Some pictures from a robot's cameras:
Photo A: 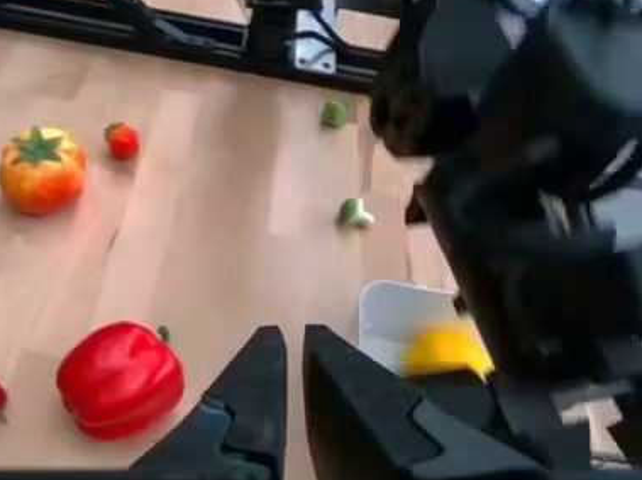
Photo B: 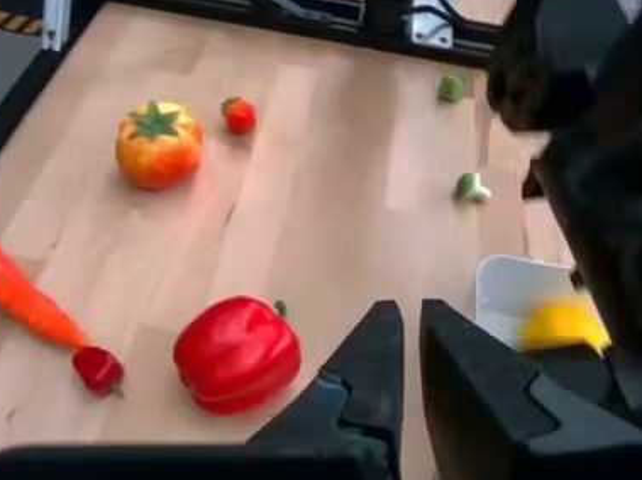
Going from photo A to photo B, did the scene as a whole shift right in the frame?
yes
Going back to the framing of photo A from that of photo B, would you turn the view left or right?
right
